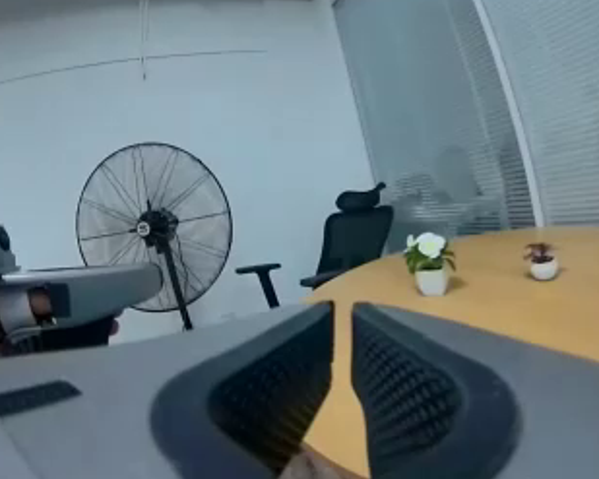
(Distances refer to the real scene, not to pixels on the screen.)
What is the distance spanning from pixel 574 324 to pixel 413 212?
1288 mm

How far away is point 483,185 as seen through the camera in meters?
1.08

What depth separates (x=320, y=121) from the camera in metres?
1.91

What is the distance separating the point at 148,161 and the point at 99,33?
4.056ft

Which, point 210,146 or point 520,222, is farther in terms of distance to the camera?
point 210,146

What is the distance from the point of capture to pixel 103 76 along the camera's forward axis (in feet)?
5.22

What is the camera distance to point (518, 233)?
87.4cm

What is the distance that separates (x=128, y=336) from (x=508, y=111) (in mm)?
2330

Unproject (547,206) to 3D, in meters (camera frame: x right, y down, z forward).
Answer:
(0.886, -0.069, 0.827)

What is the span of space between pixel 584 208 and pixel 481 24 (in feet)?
2.60

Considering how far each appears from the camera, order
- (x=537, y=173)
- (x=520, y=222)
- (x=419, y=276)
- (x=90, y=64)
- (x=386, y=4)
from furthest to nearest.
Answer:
(x=90, y=64), (x=386, y=4), (x=520, y=222), (x=537, y=173), (x=419, y=276)

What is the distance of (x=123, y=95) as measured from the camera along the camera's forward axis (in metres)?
1.64

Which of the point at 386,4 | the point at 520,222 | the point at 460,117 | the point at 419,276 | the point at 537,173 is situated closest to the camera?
the point at 419,276

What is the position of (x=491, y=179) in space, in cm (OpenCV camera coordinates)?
(79.4, -21.6, 103.0)

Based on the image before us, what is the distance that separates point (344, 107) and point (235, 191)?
93.6 cm

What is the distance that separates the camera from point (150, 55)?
1647mm

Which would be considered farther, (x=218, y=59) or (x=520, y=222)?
(x=218, y=59)

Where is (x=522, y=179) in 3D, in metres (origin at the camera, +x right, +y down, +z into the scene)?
(0.837, -0.186, 0.889)

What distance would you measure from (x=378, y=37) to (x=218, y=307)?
1.92 metres

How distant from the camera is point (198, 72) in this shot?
1730mm

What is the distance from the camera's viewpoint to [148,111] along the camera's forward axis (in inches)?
66.45

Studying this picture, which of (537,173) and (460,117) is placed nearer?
(537,173)

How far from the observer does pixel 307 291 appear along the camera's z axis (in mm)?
1970
